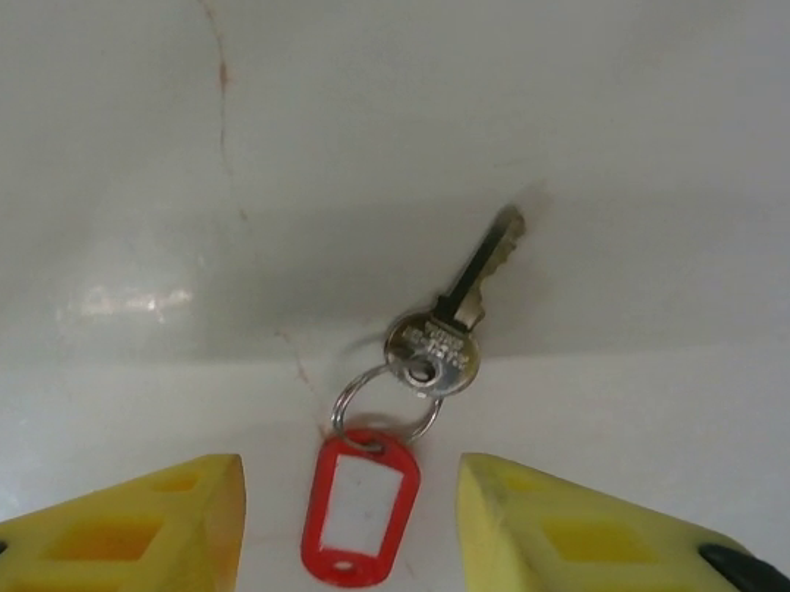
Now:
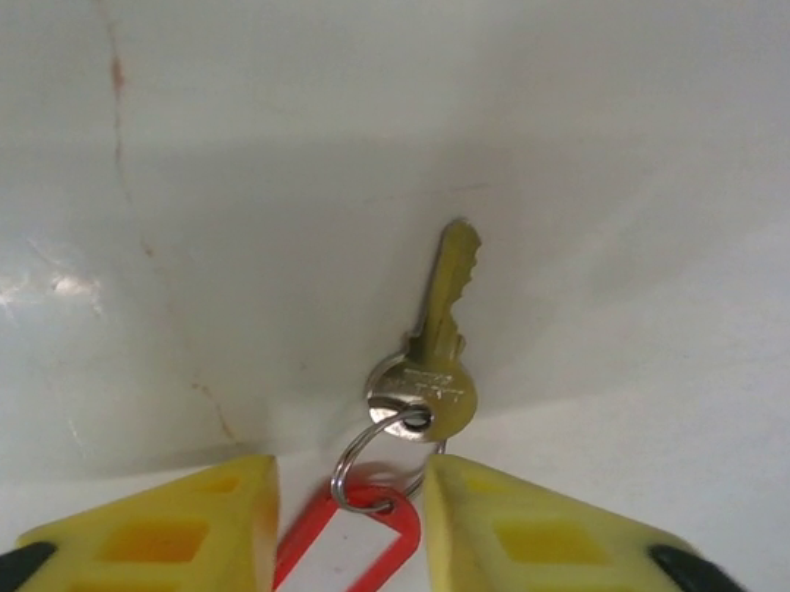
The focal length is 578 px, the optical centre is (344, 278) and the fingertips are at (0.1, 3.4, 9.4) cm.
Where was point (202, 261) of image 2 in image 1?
[287, 232]
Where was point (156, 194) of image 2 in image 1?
[251, 173]
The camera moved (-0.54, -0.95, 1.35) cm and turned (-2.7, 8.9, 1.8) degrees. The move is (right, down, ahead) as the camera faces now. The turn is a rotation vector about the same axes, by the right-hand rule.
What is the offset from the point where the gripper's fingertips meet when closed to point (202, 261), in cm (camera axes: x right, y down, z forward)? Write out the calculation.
In image 1: (287, 232)
Lens distortion: small
Without the rotation = (287, 232) rotated by (2.7, -8.9, -1.8) degrees = (192, 206)
Parallax in y = 206 − 261 = -55 px
Pixels from centre = 206 − 278 = -72 px
Depth = (focal length × move down − pixels from centre × move ahead) ÷ parallax = (578 × (-0.95) − (-72) × 1.35) ÷ (-55) = (-549.1 − (-97.2)) ÷ (-55) = -451.9 ÷ (-55) = 8.2 cm
Right of the camera = (x − centre x) × depth ÷ focal length = (202 − 344) × 8.2 ÷ 578 = -2.0 cm
Down from the camera = (y − centre y) × depth ÷ focal length = (261 − 278) × 8.2 ÷ 578 = -0.2 cm
From the fingertips = (right, down, depth) − fingertips = (-2.0, -0.2, 8.2) − (0.1, 3.4, 9.4) = (-2.1, -3.6, -1.2) cm
Would the fingertips close on that exact spot? no
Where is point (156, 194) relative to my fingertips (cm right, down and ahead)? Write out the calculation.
In image 1: (251, 173)
Lens distortion: small
Without the rotation = (251, 173) rotated by (2.7, -8.9, -1.8) degrees = (150, 144)
Parallax in y = 144 − 194 = -50 px
Pixels from centre = 144 − 278 = -134 px
Depth = (focal length × move down − pixels from centre × move ahead) ÷ parallax = (578 × (-0.95) − (-134) × 1.35) ÷ (-50) = (-549.1 − (-180.9)) ÷ (-50) = -368.2 ÷ (-50) = 7.4 cm
Right of the camera = (x − centre x) × depth ÷ focal length = (156 − 344) × 7.4 ÷ 578 = -2.4 cm
Down from the camera = (y − centre y) × depth ÷ focal length = (194 − 278) × 7.4 ÷ 578 = -1.1 cm
From the fingertips = (right, down, depth) − fingertips = (-2.4, -1.1, 7.4) − (0.1, 3.4, 9.4) = (-2.5, -4.5, -2.0) cm
Would the fingertips close on that exact spot? no
